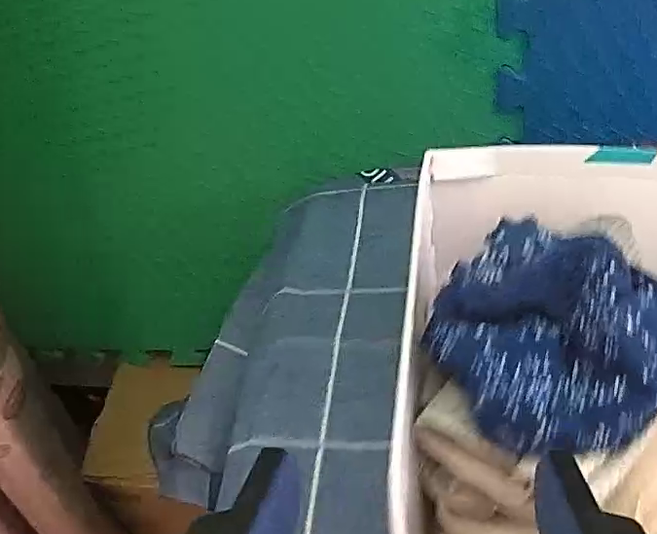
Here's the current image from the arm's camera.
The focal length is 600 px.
Q: Is the camera more than 20 cm away from the white shoe box @ <630, 175>? Answer yes or no.
A: Yes.
Q: Straight-line distance, the white shoe box @ <630, 175> to the blue checked cloth @ <318, 370>? Reply in plain English.
A: About 21.4 cm.
Q: How far is pixel <650, 251> from pixel <27, 143>? Reply in plain English.
A: About 57.7 cm, straight-line.
Q: Does the gap between the lens and the blue checked cloth @ <318, 370> exceed 16 cm? Answer yes or no.
A: Yes.
